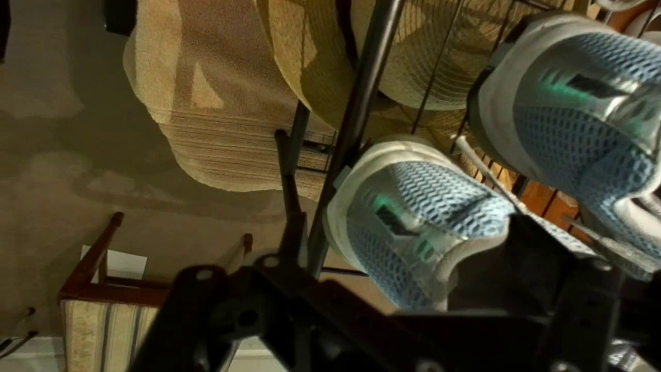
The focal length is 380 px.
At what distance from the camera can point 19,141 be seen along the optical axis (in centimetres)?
115.2

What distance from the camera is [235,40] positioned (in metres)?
0.462

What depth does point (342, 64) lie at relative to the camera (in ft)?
1.159

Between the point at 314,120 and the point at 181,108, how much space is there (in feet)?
0.567

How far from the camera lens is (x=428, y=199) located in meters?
0.172

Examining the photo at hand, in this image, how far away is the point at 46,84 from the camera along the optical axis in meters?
1.102

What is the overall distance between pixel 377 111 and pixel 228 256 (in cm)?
125.9

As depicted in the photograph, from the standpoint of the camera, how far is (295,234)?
13.6 cm

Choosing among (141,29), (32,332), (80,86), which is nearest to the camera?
(141,29)

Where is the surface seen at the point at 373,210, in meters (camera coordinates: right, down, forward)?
(0.020, 0.011, 0.186)

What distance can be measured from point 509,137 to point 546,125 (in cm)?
2.7

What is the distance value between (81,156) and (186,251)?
47.5 cm

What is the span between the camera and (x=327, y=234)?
226 millimetres

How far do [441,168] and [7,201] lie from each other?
1512mm

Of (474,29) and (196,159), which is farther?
(196,159)

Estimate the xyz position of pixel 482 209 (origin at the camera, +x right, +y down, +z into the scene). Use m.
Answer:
(0.065, 0.010, 0.166)

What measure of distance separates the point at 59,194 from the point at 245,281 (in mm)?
1427

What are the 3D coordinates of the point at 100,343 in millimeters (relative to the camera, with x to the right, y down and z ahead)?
(-622, 417, 1013)

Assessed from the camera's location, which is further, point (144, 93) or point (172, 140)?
point (172, 140)

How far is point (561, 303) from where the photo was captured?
9.1cm

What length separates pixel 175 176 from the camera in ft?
4.240

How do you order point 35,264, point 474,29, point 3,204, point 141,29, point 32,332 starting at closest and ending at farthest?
point 474,29
point 141,29
point 3,204
point 35,264
point 32,332

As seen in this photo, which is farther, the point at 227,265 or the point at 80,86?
the point at 227,265
